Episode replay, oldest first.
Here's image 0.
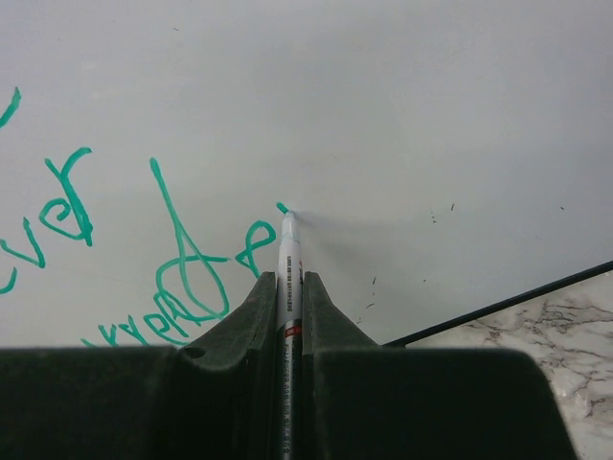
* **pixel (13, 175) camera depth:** 18.5 centimetres
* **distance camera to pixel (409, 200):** 18.4 centimetres
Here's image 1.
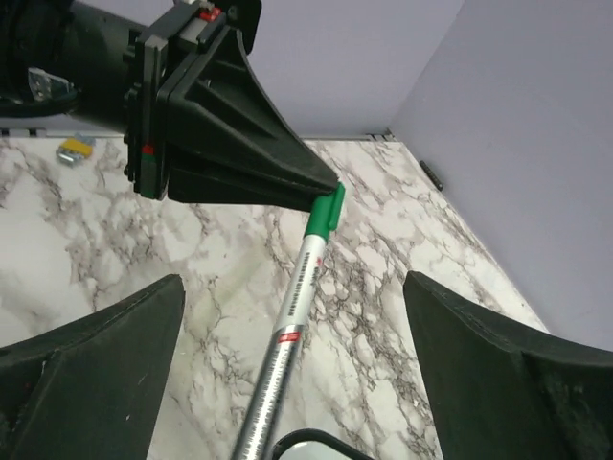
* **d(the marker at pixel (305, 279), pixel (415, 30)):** 67.3 centimetres
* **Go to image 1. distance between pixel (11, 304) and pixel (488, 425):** 42.1 centimetres
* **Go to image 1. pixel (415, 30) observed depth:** 66.6 centimetres
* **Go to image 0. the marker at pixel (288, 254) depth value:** 15.0 centimetres
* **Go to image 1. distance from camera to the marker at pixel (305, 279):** 14.4 centimetres
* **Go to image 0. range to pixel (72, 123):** 17.1 centimetres
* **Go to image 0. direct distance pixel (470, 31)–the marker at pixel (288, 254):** 11.5 centimetres
